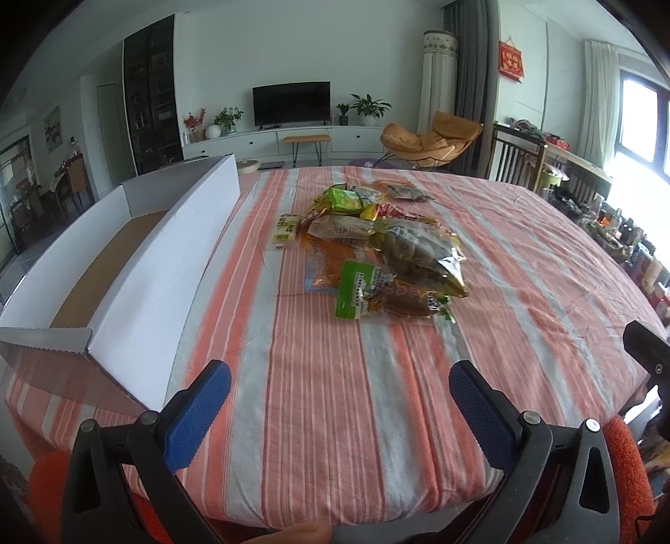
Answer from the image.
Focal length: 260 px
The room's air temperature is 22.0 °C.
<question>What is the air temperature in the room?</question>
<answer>The air temperature in the room is 22.0 °C.</answer>
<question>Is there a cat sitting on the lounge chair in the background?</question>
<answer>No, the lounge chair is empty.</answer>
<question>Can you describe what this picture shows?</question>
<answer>A pile of packaged items in shiny and colourful wrappers sits on a table covered with a striped cloth, next to an open box. Black gripper parts reach in from the lower edges. Behind the table is a bright living room with a television on a low cabinet, potted plants and a tan lounge chair.</answer>
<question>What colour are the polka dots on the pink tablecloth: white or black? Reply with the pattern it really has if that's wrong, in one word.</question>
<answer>Stripes</answer>
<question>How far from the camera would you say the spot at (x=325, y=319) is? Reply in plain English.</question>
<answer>I'd say 26.2 centimetres.</answer>
